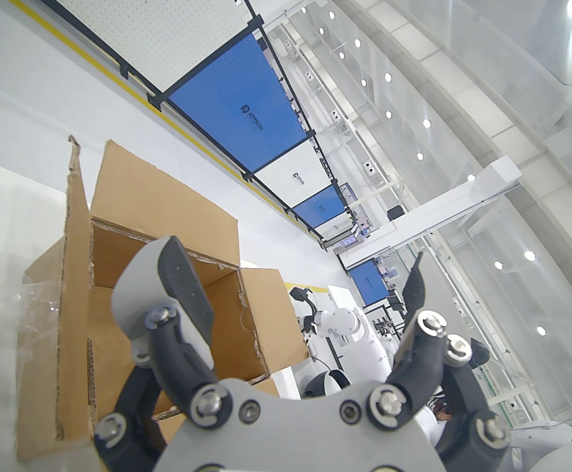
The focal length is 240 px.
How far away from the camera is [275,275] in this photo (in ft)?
2.068

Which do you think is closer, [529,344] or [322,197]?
[322,197]

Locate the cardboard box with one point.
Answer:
(125, 259)

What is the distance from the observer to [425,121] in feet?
23.065

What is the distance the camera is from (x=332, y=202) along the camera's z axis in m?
4.898

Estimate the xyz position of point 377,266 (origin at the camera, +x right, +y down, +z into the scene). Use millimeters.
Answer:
(2764, 934, 7079)

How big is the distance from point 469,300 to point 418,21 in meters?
8.590

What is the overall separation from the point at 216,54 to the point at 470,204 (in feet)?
23.017

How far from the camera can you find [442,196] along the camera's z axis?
21.204 feet

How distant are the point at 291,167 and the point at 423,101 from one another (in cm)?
622.1

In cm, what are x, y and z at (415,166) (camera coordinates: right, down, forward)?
(421.6, -226.8, 761.7)

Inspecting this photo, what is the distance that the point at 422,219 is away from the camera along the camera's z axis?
657.5 cm

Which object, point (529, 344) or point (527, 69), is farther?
point (529, 344)

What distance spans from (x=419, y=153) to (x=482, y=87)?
235.5 cm

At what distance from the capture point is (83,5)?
56.91 inches

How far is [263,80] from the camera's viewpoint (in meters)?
2.326

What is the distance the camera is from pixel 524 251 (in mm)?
6091

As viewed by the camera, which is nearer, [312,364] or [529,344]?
[312,364]
